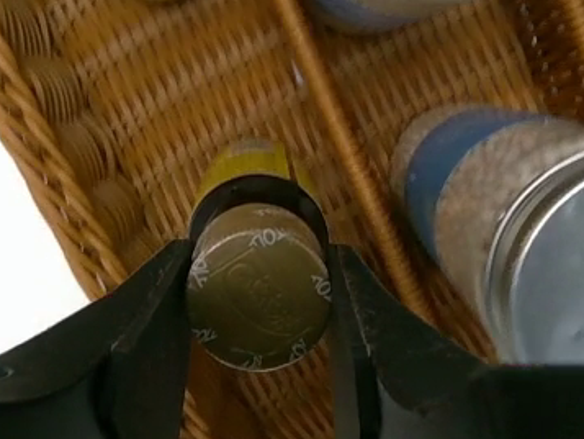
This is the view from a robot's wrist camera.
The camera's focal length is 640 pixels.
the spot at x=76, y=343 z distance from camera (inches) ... 3.4
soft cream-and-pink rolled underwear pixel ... Can't see any soft cream-and-pink rolled underwear
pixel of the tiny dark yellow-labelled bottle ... x=257, y=308
